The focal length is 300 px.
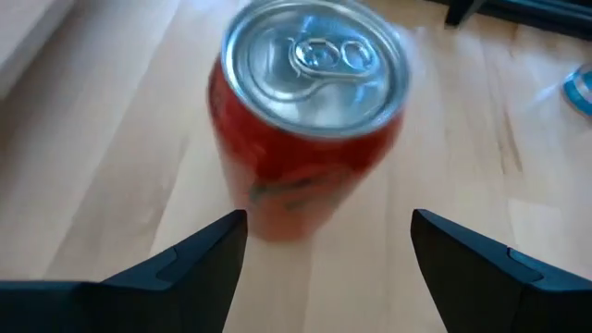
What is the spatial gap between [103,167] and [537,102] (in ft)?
1.157

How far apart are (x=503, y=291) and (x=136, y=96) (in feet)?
0.747

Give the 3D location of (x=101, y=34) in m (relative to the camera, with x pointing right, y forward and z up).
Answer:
(-0.150, 0.225, 0.103)

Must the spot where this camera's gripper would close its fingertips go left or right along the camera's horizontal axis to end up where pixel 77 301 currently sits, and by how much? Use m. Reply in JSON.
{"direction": "left", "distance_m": 0.037}

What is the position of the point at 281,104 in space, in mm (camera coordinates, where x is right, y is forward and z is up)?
(-5, 85, 18)

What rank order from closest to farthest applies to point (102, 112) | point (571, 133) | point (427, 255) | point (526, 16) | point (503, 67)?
point (427, 255)
point (102, 112)
point (571, 133)
point (503, 67)
point (526, 16)

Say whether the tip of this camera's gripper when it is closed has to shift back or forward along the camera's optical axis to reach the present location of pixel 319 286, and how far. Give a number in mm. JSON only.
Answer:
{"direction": "forward", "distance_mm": 65}

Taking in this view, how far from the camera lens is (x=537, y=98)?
26.9 cm

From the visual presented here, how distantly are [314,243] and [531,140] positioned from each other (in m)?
0.207

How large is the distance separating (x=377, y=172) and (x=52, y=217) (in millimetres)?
202

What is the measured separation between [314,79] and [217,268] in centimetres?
6.0

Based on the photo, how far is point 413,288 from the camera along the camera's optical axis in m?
0.182

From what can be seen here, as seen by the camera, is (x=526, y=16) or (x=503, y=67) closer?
(x=503, y=67)

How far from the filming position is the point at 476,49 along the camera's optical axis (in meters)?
0.284

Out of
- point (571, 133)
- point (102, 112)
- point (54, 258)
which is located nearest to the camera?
point (54, 258)

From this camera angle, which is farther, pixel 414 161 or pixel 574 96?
pixel 574 96

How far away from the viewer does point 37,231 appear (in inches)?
6.45

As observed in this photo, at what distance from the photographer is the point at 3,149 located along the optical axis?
17.9 cm

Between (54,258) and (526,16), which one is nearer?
(54,258)

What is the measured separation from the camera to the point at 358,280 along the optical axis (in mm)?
179

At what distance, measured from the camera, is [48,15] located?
0.573 feet

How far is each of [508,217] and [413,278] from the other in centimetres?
9.1

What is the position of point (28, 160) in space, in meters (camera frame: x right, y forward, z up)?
(-0.164, 0.179, 0.005)

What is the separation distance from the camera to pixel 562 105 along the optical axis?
27.0 centimetres

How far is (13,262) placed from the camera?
0.513 ft

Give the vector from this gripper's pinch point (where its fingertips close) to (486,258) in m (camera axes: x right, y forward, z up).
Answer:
(0.033, -0.041, -0.001)

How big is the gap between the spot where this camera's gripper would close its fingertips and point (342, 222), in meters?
0.087
